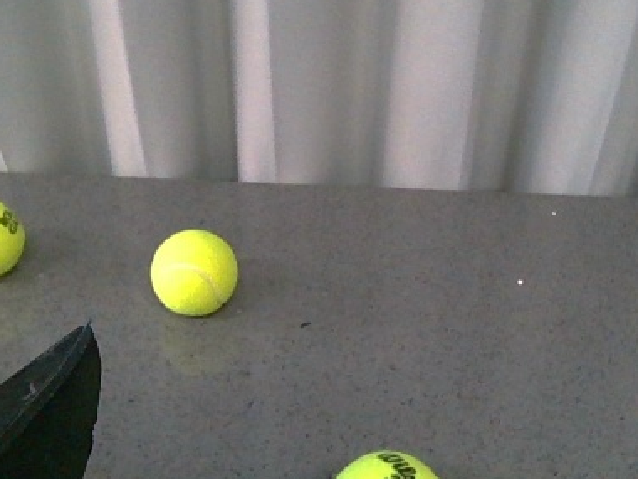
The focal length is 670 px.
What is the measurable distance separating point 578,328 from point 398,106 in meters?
0.286

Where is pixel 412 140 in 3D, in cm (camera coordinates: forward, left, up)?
(70.9, -9.9, 10.6)

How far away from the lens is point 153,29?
25.35 inches

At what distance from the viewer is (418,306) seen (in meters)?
0.556

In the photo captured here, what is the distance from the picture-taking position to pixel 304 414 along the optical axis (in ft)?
1.504

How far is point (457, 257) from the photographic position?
2.026 ft

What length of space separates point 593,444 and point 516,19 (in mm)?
405

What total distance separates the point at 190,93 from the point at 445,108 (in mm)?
268

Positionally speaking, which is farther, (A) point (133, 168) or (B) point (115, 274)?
(A) point (133, 168)

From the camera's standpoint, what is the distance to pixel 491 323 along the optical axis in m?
0.542

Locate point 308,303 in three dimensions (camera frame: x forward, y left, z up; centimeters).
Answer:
(55.7, 0.9, -5.2)

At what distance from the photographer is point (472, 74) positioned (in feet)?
2.137

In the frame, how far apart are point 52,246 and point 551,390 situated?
445mm

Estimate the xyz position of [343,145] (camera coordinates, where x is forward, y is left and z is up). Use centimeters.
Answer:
(72.9, -2.6, 10.3)

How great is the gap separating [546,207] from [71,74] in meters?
0.523

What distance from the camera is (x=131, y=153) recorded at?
2.379 feet

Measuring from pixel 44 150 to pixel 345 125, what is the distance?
1.120 feet

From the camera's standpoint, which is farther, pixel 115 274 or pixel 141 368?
pixel 115 274

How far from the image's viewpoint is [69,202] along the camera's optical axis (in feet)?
2.255

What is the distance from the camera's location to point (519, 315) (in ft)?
1.807

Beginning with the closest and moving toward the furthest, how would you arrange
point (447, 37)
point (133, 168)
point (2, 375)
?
point (2, 375), point (447, 37), point (133, 168)

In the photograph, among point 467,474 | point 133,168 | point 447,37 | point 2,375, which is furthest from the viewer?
point 133,168

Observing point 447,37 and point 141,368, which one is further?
point 447,37
